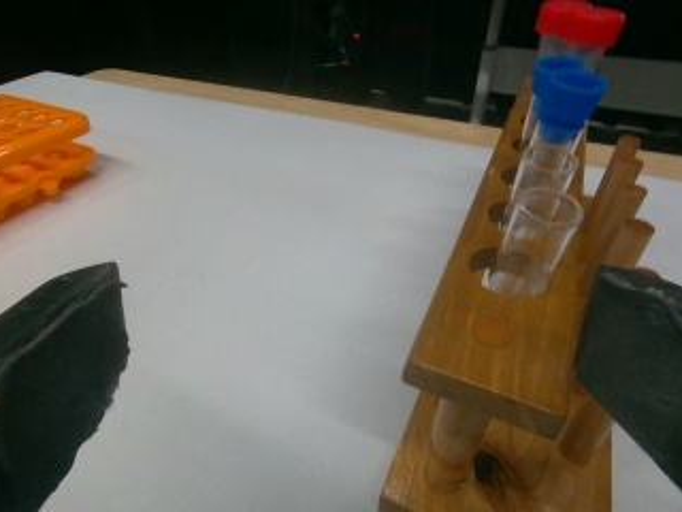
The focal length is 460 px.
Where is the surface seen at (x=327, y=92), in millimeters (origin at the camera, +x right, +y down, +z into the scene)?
(-59, -665, 1888)

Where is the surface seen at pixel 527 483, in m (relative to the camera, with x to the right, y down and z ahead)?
(0.062, 0.076, 0.160)

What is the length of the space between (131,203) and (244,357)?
17.5 cm

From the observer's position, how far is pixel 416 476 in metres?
0.161

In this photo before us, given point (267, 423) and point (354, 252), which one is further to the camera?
point (354, 252)

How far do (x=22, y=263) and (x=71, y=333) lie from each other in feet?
0.844

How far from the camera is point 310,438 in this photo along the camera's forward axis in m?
0.186

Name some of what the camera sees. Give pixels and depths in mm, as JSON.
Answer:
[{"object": "wooden rack", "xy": [501, 361], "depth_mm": 113}]

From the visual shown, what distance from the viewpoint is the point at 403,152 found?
1.297 ft

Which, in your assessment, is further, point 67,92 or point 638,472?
point 67,92

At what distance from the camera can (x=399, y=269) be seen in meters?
0.272

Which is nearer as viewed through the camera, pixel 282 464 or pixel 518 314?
pixel 518 314

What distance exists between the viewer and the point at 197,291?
0.832 feet

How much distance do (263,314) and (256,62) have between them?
4.903ft

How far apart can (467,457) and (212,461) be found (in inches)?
3.77

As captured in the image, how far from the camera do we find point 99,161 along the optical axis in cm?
38.3

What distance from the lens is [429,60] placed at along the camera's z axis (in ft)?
5.320

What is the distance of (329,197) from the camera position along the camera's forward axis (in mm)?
336
